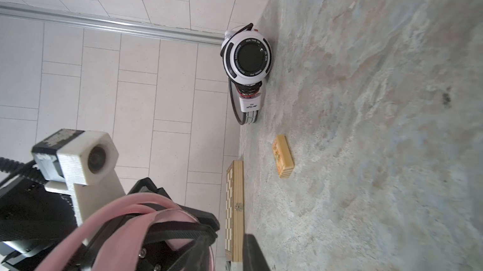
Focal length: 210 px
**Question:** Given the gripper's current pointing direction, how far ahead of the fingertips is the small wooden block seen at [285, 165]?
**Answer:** 18 centimetres ahead.

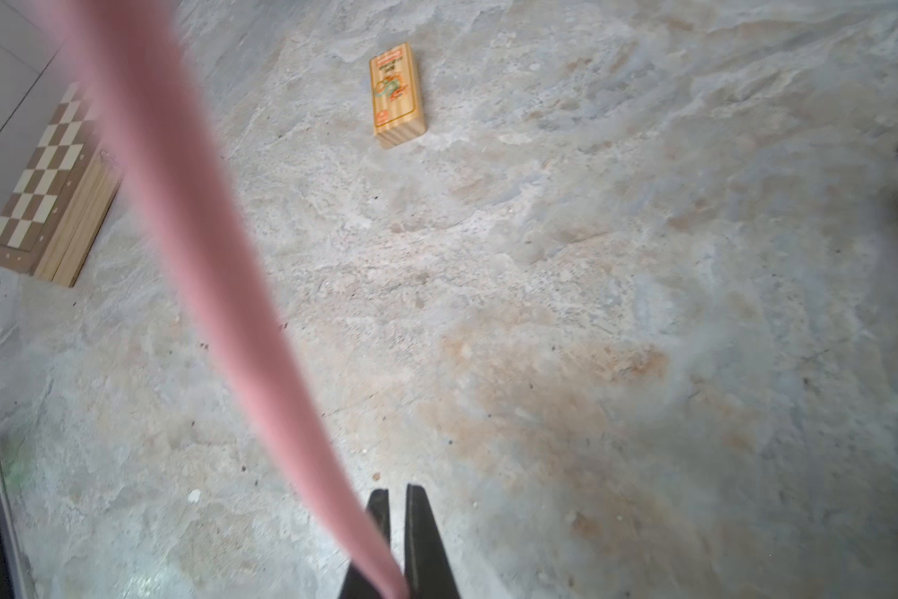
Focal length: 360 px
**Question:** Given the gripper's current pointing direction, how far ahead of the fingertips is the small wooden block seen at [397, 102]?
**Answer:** 18 centimetres ahead.

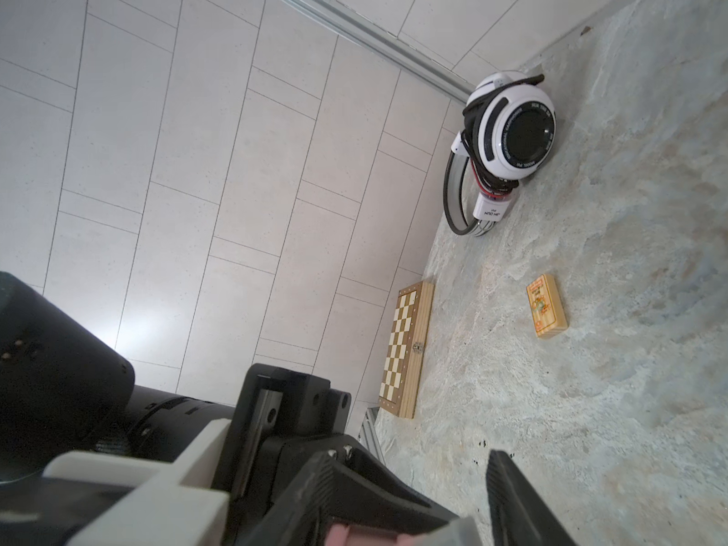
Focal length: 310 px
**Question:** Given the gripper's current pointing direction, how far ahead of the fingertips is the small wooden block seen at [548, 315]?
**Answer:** 20 centimetres ahead.

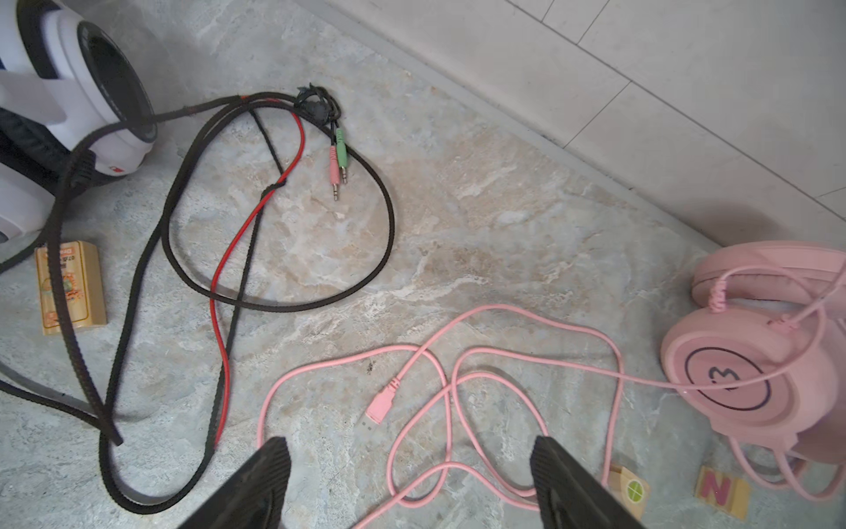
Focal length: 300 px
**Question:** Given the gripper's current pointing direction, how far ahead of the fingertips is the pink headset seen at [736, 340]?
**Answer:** 13 centimetres ahead.

